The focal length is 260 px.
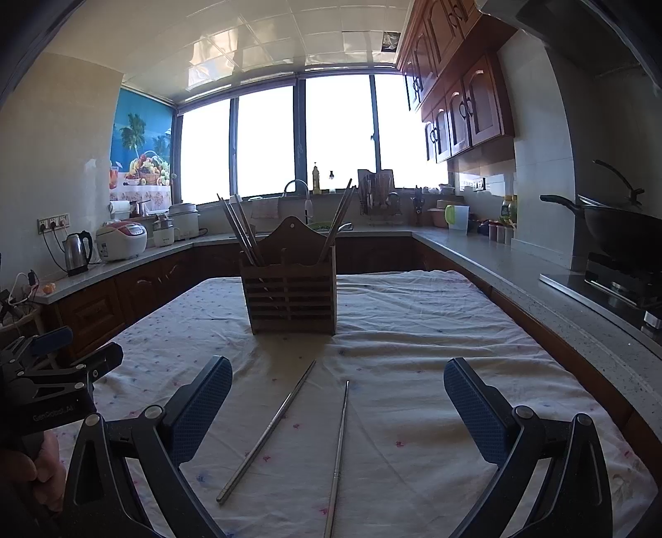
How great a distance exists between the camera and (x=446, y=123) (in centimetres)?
123.6

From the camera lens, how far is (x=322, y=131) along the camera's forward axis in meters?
1.916

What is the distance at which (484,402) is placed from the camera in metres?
0.069

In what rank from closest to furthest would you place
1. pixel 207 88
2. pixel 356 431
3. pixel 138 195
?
1. pixel 356 431
2. pixel 138 195
3. pixel 207 88

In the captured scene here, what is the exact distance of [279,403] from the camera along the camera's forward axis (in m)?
0.246

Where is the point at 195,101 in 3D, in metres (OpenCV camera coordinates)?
(-1.432, -1.857, 1.795)

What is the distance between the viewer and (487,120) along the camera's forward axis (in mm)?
786

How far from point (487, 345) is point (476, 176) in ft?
5.387

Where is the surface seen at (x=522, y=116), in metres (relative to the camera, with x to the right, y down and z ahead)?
(0.681, -0.616, 0.587)

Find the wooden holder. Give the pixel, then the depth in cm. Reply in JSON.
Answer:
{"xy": [290, 296], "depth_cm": 38.4}

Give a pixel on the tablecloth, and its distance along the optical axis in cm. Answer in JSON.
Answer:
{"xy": [414, 331], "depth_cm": 38.7}

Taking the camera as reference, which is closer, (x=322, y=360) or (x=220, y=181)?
(x=322, y=360)

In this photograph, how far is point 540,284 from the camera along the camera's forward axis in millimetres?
408

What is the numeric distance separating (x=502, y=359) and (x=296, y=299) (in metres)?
0.311

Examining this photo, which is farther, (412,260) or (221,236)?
(221,236)

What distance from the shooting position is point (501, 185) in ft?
3.835

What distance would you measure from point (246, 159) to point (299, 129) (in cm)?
55.7

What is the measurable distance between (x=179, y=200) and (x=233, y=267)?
1.324 m

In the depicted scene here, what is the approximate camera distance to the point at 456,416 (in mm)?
205
